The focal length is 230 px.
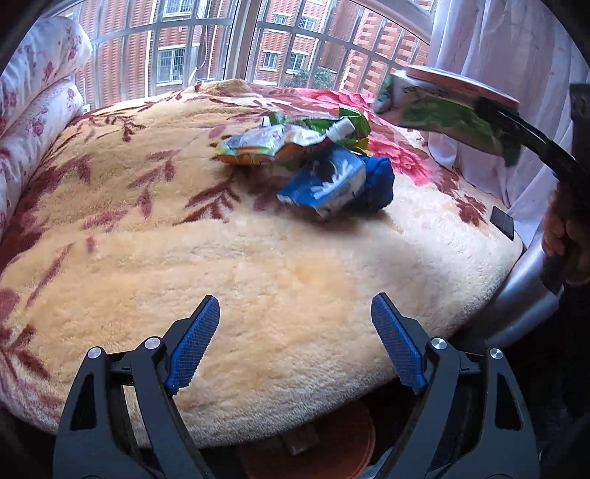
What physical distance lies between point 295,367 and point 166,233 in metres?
0.155

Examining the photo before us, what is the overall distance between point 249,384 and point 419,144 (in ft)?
2.428

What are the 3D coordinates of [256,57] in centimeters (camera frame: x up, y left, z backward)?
(59.0, 13.2, -54.9)

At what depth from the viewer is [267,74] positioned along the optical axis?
0.612 metres

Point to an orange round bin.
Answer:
(332, 438)

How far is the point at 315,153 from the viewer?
21.8cm

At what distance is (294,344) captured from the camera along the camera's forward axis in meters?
0.140

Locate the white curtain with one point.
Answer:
(490, 55)

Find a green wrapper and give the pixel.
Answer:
(350, 118)

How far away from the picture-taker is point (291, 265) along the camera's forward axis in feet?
0.609

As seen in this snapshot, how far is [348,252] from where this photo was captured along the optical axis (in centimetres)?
20.6

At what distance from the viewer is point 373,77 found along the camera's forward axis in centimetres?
71.8

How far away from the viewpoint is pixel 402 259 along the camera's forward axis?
0.707 feet

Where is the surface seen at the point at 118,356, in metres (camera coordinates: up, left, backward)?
(-0.047, 0.072, -0.061)

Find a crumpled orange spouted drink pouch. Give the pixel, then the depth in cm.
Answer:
(273,145), 22.3 cm

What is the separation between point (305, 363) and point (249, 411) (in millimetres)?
51

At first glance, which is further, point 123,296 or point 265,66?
point 265,66

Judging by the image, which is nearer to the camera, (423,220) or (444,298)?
(444,298)

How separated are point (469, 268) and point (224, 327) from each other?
0.987 feet

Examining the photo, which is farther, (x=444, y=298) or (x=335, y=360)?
(x=444, y=298)

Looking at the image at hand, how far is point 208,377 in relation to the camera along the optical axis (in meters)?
0.116
